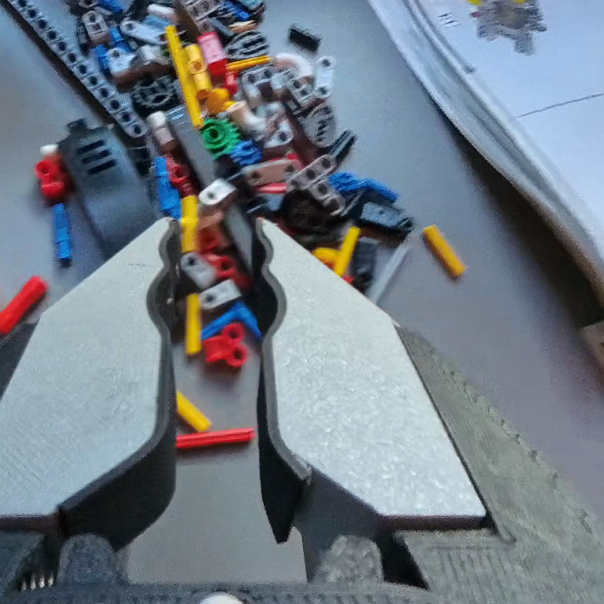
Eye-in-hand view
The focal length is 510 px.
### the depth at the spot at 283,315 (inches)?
3.9

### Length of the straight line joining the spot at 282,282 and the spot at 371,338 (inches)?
0.9

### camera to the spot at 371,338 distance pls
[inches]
3.8

